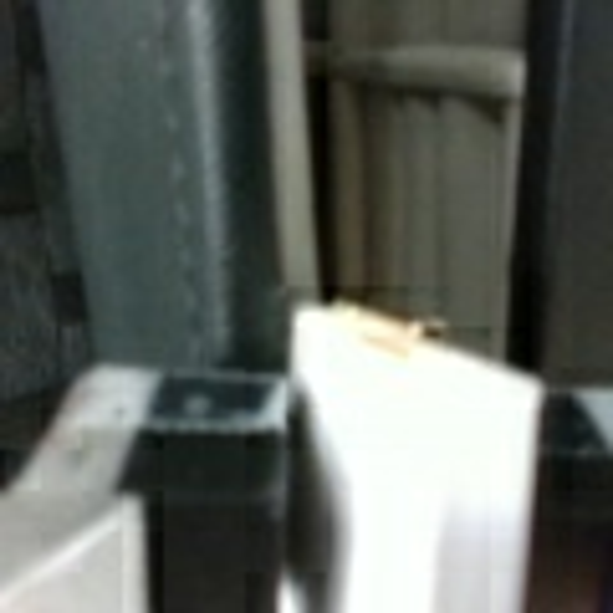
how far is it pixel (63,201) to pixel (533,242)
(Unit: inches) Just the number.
12.8

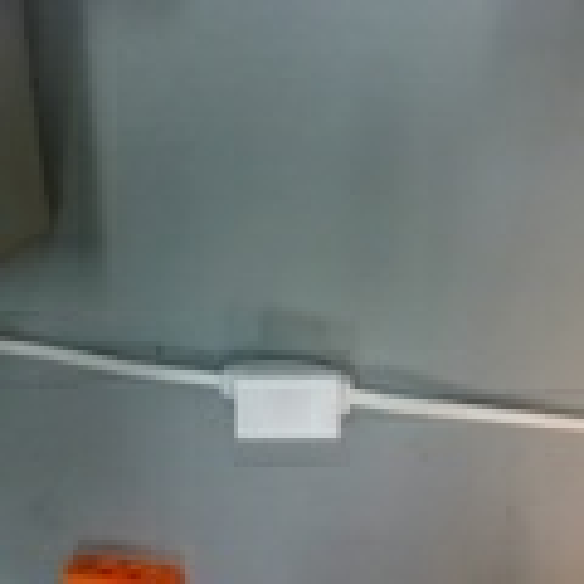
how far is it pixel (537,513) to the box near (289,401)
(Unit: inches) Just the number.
5.0

